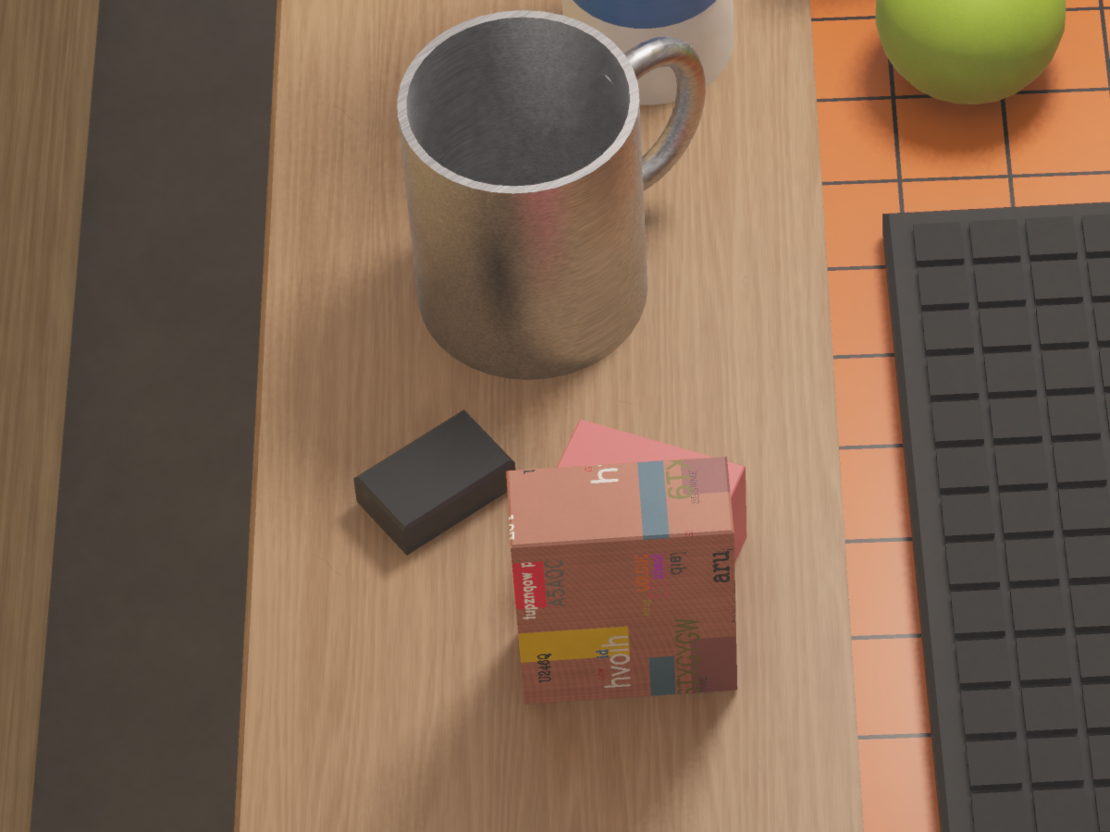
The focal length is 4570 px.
<question>Depth-wise, which is further back, the block located at <434, 482> or pixel <173, 572>?</question>
<answer>pixel <173, 572></answer>
<question>Please tell me the depth of the mug located at <547, 241> as seen from the camera. Report lengths in metres.</question>
<answer>approximately 1.48m</answer>
<question>Find the depth of the box located at <623, 579>. Report lengths in metres.</question>
<answer>approximately 1.40m</answer>
<question>Please estimate how far pixel <173, 572> lies from pixel <358, 519>. Report lengths in metres.</question>
<answer>approximately 1.15m</answer>
<question>What's the distance to pixel <737, 762> from the camera position (metres)?</question>
<answer>approximately 1.44m</answer>
<question>Estimate how far from the lens pixel <802, 125> is. Report lengths in metres.</question>
<answer>approximately 1.60m</answer>
<question>Compute the norm of the vector from pixel <613, 355> to pixel <1050, 144>. Report lengths in metres.</question>
<answer>approximately 0.18m</answer>
